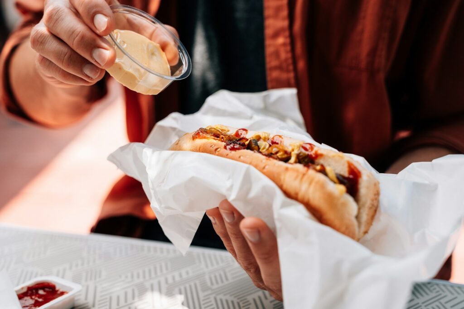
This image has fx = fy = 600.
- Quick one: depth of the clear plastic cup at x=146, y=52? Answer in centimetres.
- 42 centimetres
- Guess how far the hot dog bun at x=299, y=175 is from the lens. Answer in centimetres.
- 37 centimetres
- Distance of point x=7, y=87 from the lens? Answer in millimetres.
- 579 millimetres
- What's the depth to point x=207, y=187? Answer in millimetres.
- 377 millimetres
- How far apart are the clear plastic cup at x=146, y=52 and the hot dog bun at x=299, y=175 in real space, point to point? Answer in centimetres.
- 14 centimetres
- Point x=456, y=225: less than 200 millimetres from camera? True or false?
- false
